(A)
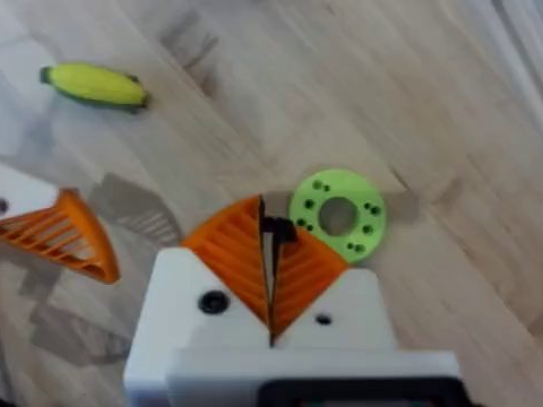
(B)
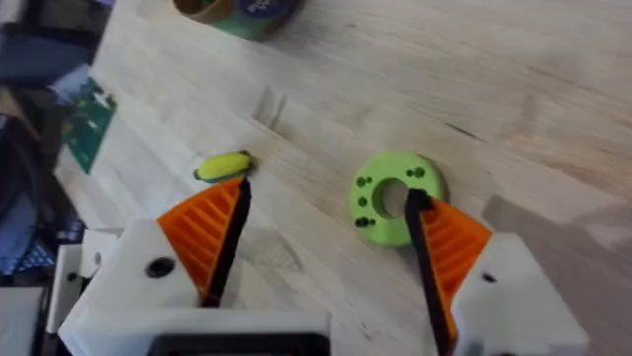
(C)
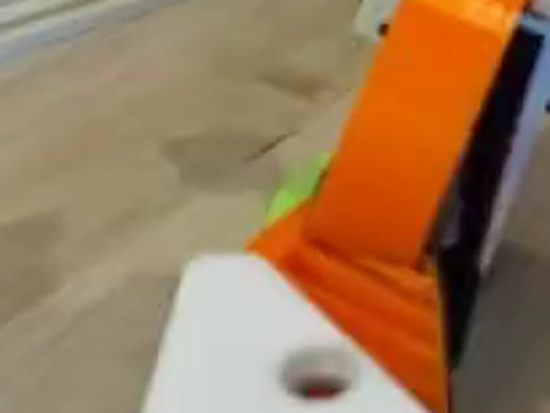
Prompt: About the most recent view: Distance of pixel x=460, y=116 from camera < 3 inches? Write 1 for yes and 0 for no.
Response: 0

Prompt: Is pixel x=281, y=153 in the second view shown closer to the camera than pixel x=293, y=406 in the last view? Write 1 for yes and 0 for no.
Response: 0

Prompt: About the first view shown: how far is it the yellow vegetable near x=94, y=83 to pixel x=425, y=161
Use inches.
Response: 12.3 inches

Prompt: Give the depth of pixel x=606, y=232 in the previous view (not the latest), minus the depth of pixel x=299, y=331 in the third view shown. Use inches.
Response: 5.1 inches

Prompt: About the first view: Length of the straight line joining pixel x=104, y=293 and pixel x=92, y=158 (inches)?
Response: 5.1 inches

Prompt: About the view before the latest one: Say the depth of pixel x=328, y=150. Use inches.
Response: 15.5 inches

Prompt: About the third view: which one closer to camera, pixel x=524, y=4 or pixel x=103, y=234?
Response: Pixel x=524, y=4

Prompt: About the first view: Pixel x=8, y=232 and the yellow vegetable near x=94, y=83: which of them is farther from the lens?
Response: The yellow vegetable near x=94, y=83

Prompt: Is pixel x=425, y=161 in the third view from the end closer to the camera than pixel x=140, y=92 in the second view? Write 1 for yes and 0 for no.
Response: 1

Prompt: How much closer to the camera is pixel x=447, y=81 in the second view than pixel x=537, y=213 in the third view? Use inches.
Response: 3.4 inches

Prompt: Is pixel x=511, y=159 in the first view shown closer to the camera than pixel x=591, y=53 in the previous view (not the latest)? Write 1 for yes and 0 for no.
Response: 0

